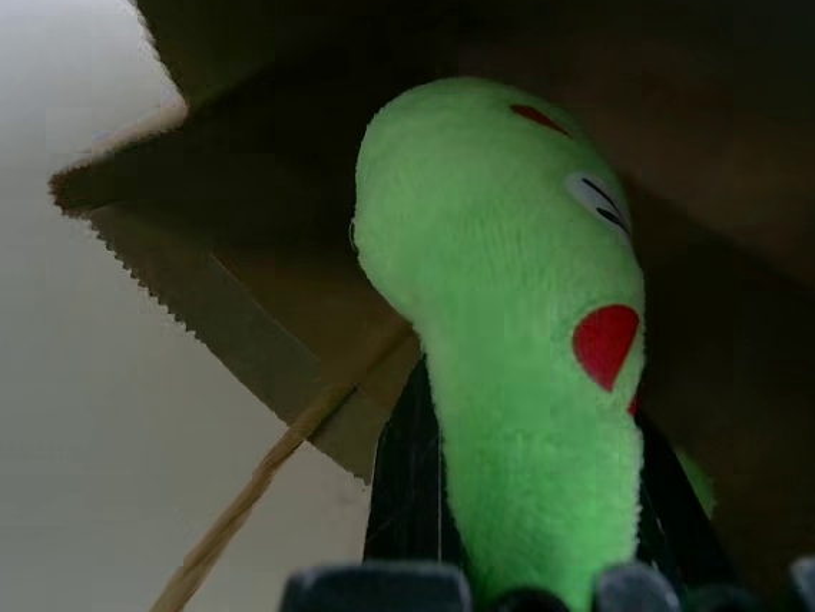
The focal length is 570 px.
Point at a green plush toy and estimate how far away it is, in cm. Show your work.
Location: (492, 225)
Edges: (430, 373), (643, 299)
Span in the image = sqrt((643 - 430)^2 + (373 - 299)^2) = 225 px
Physical span: about 2.6 cm
Depth = focal length * physical span / span in the image = 570 * 2.6 / 225 = 6.6 cm
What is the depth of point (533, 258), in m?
0.063
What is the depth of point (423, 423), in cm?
7.4
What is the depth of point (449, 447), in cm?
6.1
